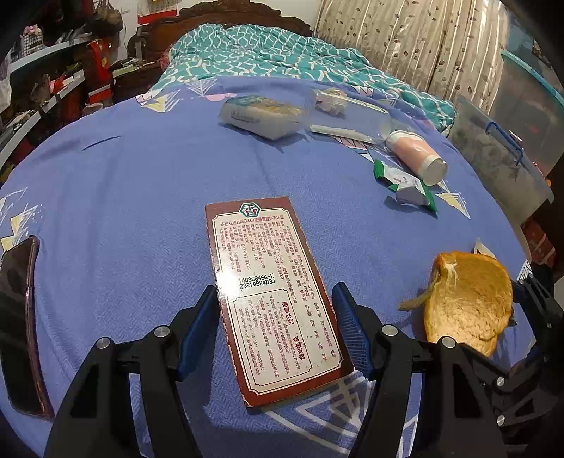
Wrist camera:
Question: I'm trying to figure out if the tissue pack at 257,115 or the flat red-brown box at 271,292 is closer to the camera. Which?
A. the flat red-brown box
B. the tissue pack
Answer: A.

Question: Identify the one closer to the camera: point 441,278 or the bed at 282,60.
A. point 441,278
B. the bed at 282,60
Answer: A.

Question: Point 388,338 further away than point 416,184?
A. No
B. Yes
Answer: A.

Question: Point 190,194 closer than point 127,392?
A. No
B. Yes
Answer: A.

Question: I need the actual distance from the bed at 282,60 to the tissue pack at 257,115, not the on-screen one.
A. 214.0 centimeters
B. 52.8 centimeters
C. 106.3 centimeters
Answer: C.

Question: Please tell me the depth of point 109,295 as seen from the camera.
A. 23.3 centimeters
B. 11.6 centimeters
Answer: B.

